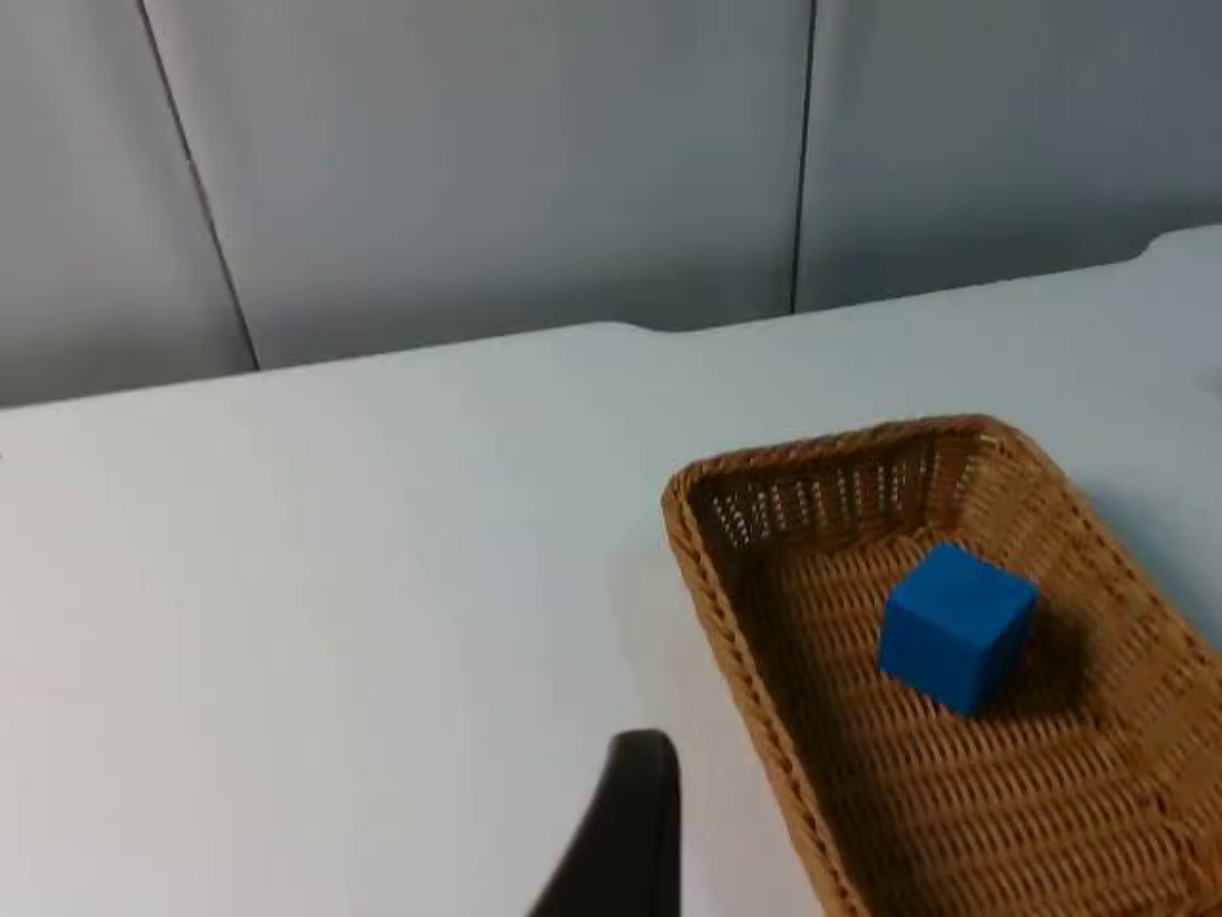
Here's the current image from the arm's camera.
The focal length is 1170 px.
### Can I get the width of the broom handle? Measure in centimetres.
Not in this picture.

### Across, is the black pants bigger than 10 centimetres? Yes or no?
Not in view.

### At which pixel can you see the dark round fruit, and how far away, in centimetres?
No dark round fruit visible.

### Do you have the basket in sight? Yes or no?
Yes.

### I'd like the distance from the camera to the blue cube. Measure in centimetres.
52.2

